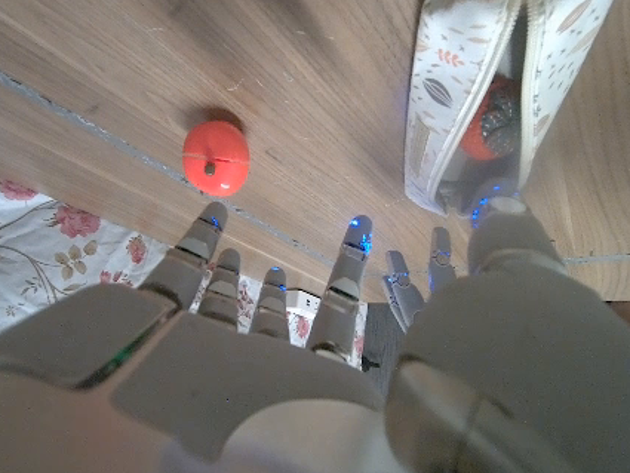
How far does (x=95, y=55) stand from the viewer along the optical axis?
0.810 feet

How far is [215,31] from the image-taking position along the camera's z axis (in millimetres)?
218

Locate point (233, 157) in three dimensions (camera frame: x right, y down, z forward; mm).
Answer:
(-67, -59, 275)

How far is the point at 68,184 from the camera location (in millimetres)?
457

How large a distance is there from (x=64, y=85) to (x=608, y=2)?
14.46 inches

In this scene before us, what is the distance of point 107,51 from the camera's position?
24.2 cm

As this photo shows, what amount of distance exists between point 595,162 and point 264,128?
0.895 ft

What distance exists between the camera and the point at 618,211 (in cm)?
33.4

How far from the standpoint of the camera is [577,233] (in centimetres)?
38.4

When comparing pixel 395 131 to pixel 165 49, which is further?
pixel 395 131

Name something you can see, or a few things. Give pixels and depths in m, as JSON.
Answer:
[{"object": "orange ball", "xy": [215, 154], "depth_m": 0.269}]

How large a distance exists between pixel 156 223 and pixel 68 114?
245 millimetres

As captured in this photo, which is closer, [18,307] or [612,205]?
[612,205]

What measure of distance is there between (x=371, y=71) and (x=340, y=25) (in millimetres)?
37

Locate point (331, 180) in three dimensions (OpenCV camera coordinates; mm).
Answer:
(17, -54, 355)

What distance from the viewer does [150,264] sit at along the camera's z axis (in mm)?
600

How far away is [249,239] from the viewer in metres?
0.551

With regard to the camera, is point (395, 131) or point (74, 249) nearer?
point (395, 131)
